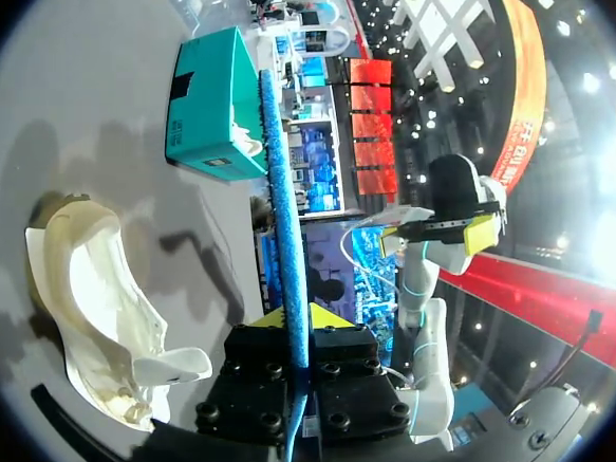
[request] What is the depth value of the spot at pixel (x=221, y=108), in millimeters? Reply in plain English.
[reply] The distance from the camera to the spot at pixel (x=221, y=108) is 332 mm.
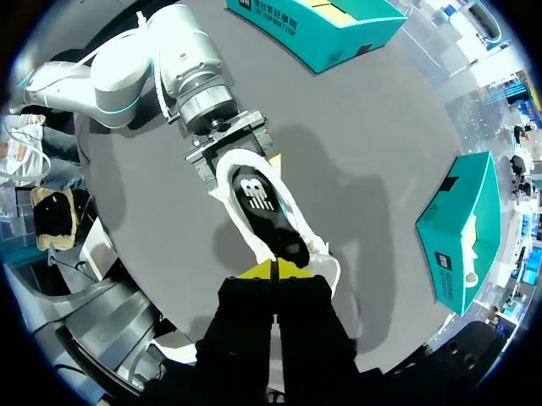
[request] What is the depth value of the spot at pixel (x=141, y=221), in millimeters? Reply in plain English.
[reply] The distance from the camera to the spot at pixel (x=141, y=221) is 299 mm.
